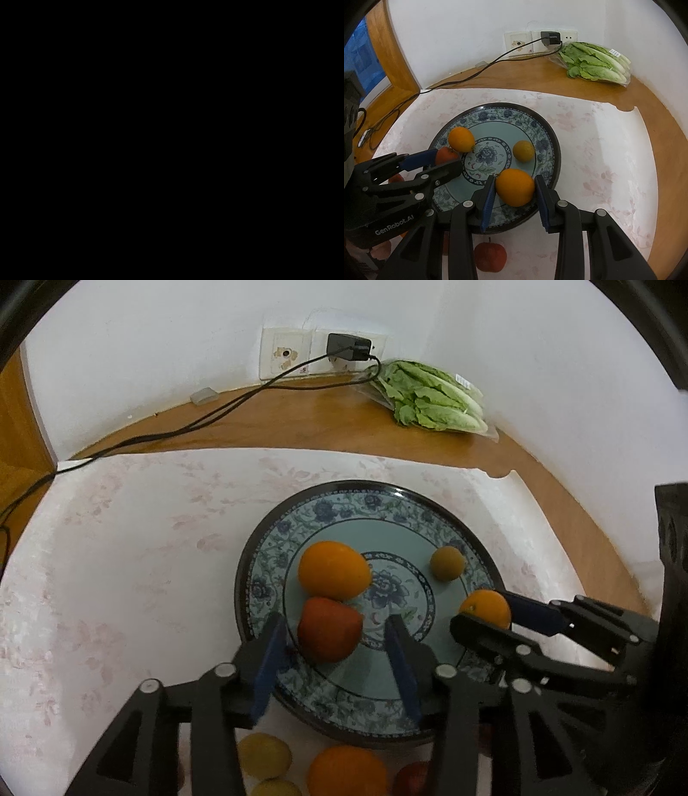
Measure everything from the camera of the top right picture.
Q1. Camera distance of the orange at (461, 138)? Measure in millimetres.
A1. 149

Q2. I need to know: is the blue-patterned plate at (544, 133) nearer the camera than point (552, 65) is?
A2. yes

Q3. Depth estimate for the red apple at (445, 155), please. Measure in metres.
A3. 0.140

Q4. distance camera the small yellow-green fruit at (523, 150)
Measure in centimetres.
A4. 14.1

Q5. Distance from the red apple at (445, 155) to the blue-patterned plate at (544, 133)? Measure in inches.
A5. 4.8

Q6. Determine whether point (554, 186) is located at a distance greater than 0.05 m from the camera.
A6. yes

